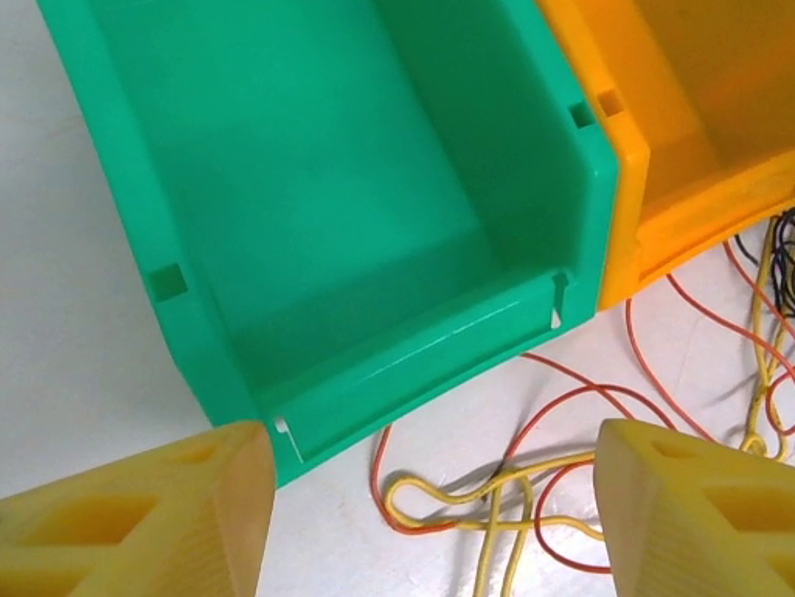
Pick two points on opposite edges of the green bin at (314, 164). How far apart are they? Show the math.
Physical span ~ 11.7 cm
Opposite edges: (107, 177), (538, 10)
Span in pixels = sqrt((538 - 107)**2 + (177 - 10)**2) = 462 px
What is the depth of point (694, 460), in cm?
7.5
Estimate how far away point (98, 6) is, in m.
0.208
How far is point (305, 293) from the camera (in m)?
0.209
